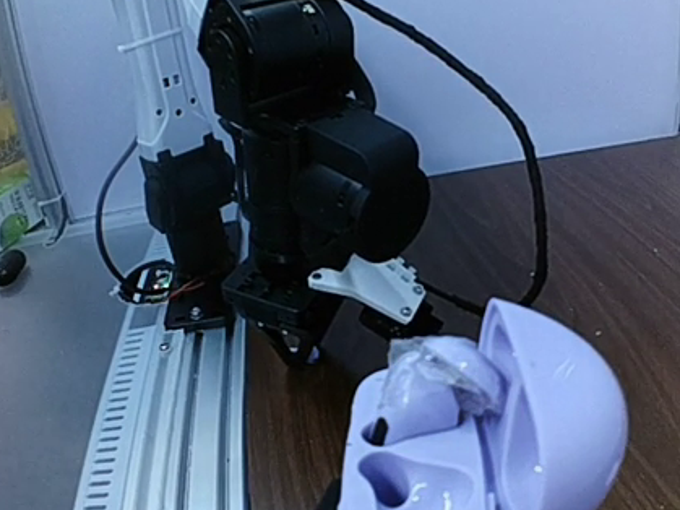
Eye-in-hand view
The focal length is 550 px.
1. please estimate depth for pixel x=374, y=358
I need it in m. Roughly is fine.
0.44
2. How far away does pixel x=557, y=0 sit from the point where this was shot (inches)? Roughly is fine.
27
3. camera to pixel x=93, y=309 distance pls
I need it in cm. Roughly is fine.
55
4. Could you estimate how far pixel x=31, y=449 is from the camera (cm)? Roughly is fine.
39
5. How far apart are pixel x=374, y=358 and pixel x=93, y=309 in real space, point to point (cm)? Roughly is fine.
31
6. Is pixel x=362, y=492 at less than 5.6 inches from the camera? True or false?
True.
